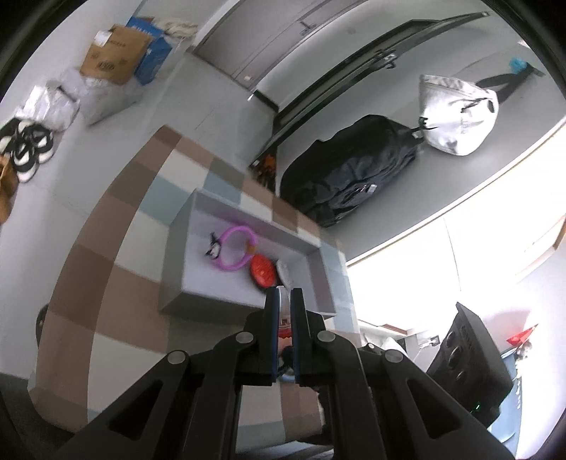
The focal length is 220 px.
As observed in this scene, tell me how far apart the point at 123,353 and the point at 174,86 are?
1549mm

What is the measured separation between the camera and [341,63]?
149.2 centimetres

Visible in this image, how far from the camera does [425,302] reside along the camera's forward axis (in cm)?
92.8

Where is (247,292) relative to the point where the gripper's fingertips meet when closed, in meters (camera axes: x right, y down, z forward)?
(-0.039, 0.023, 0.110)

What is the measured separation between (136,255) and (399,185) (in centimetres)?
62.4

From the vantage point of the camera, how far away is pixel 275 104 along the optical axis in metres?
2.083

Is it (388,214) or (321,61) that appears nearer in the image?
(388,214)

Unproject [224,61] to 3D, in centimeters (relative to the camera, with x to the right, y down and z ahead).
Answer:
(-59.6, -186.8, 163.3)

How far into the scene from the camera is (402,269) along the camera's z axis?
0.636 meters

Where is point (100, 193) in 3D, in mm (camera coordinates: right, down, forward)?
(-574, -152, 501)

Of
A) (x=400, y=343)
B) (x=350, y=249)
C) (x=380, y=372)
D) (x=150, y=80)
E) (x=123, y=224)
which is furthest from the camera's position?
(x=400, y=343)

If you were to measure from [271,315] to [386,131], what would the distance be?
593mm

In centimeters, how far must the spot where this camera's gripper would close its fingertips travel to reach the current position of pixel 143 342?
11.8

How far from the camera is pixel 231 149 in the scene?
3.779ft

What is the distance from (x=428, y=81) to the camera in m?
0.328

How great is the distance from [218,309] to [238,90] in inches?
88.75

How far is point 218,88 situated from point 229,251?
6.046ft

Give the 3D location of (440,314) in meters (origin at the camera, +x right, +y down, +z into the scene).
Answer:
(1.130, 0.519, 1.189)

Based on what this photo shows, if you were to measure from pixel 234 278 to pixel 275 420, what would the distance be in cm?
16.5

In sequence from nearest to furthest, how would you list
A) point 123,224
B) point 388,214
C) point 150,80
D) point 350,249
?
point 123,224 → point 388,214 → point 350,249 → point 150,80

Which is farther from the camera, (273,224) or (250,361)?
(273,224)

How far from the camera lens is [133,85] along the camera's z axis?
0.630 meters

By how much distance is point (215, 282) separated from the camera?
21.5cm

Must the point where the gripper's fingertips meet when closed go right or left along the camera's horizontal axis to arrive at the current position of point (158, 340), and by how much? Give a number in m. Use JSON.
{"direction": "left", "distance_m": 0.100}

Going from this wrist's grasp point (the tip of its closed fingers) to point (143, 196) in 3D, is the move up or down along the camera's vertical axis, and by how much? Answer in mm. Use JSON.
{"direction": "up", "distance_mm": 81}

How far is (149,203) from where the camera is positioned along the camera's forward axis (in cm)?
19.5
